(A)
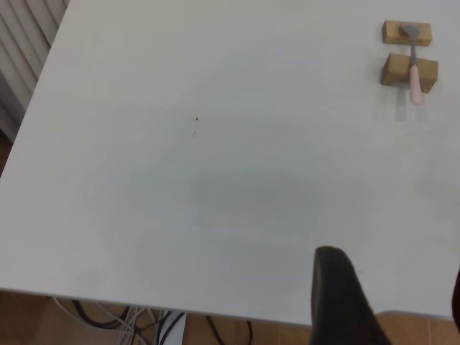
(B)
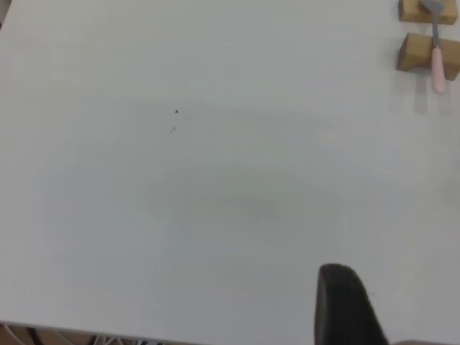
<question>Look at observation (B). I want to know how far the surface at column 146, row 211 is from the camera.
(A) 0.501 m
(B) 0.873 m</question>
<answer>(A)</answer>
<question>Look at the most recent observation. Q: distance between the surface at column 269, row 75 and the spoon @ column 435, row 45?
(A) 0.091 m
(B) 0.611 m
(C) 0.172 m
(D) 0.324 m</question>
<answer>(C)</answer>
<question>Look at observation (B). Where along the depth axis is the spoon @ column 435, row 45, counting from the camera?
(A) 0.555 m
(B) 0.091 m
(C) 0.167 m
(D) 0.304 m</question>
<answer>(A)</answer>
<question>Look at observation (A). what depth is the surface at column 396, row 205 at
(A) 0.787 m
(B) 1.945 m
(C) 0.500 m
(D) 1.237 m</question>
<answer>(C)</answer>
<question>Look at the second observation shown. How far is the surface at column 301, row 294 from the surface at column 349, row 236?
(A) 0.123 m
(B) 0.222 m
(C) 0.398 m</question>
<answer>(C)</answer>
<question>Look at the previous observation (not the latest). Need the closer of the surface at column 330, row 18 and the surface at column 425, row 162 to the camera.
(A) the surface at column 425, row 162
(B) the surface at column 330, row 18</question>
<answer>(A)</answer>
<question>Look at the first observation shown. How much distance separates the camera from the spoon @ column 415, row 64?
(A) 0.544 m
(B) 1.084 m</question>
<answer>(A)</answer>
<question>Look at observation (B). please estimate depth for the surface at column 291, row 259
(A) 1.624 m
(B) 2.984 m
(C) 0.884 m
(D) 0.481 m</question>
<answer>(D)</answer>
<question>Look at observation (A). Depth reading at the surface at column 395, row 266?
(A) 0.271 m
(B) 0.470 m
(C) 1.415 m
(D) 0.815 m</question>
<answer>(B)</answer>
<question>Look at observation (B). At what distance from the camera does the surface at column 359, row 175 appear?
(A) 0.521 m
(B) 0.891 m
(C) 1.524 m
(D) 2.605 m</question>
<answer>(A)</answer>
